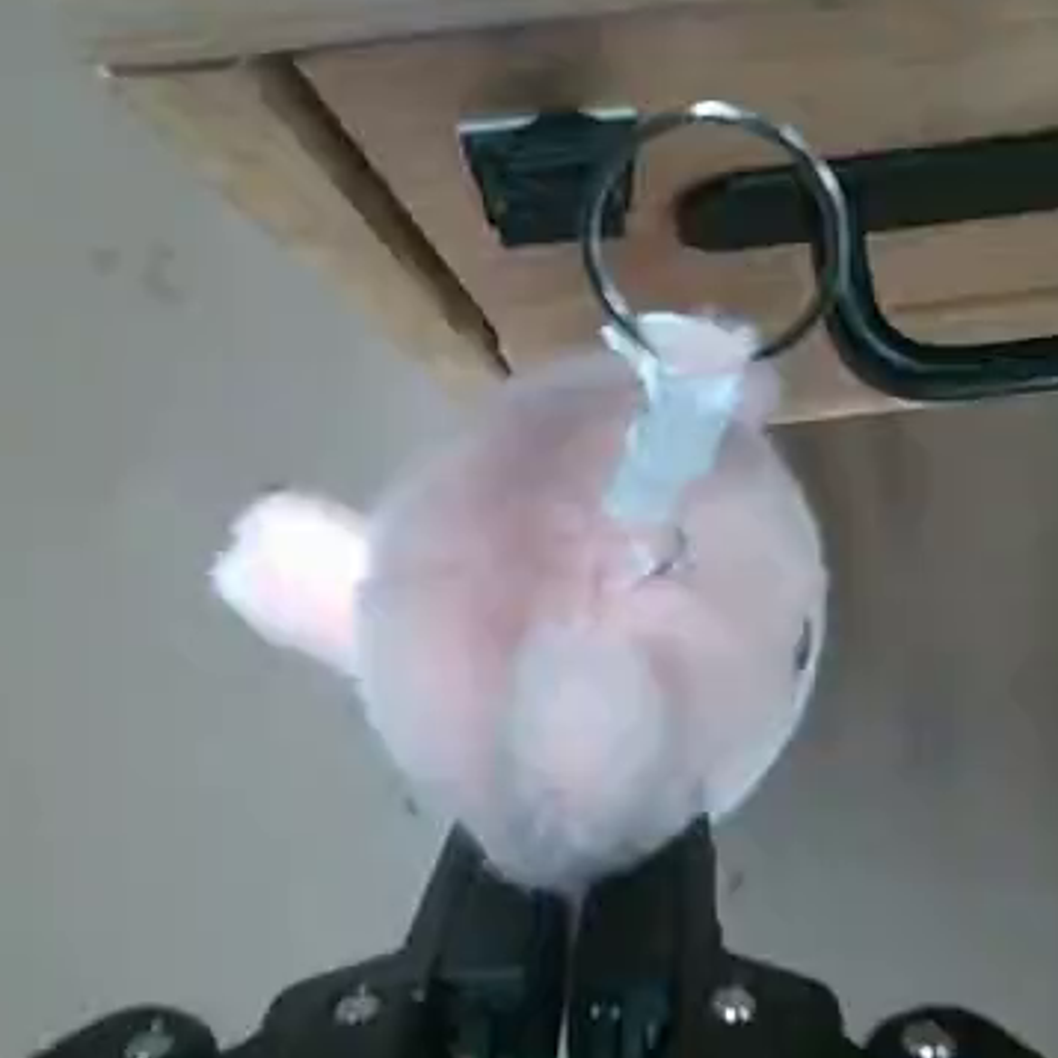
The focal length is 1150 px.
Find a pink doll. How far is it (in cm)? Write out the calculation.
Location: (579, 668)
Opposite edges: (471, 433), (663, 841)
Size in the image = √((663 − 471)² + (841 − 433)²) = 451 px
Physical size ≈ 5.5 cm
Depth = focal length × physical size / size in the image = 1150 × 5.5 / 451 = 14.0 cm
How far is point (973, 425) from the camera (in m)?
0.42
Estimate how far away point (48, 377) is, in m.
0.43
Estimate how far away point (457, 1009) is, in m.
0.11
